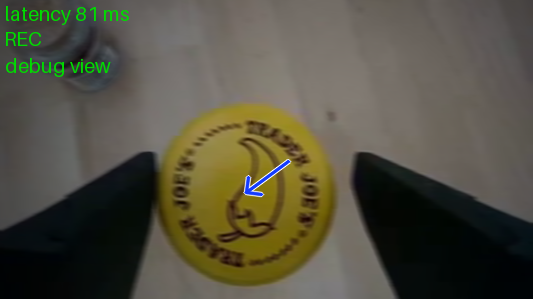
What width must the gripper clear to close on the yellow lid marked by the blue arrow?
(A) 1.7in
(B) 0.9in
(A) 1.7in
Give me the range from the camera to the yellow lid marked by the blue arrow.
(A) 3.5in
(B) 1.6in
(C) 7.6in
(A) 3.5in
